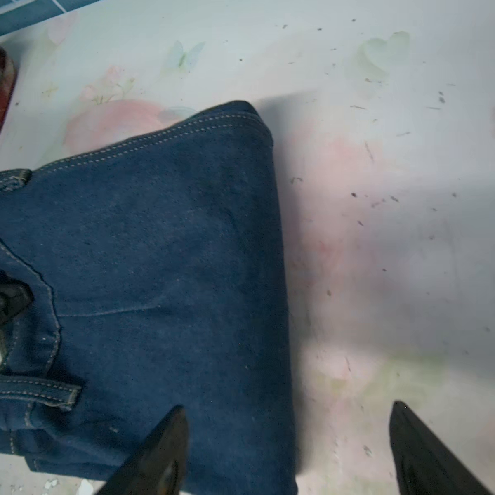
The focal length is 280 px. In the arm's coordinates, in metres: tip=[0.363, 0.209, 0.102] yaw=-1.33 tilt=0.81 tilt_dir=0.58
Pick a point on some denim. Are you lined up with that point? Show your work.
Denim: at (135, 232)
Where the gripper would land, going straight down: (327, 384)
Error right in the image ≈ -0.104 m
Error up in the image ≈ 0.086 m
Image right, in the arm's axes = (cos(yaw), sin(yaw)) = (cos(-1.33), sin(-1.33)) = (0.238, -0.971)
Image up, in the arm's axes = (-sin(yaw), cos(yaw)) = (0.971, 0.238)
Move = error right × image right + error up × image up = -0.104 × (0.238, -0.971) + 0.086 × (0.971, 0.238) = (0.059, 0.121) m
New position = tip + move = (0.363, 0.209) + (0.059, 0.121) = (0.422, 0.330) m
Length of the move = √(0.059² + 0.121²) = 0.135 m
Lined up (within 0.02 m)? 0.135 ≥ 0.02, so no
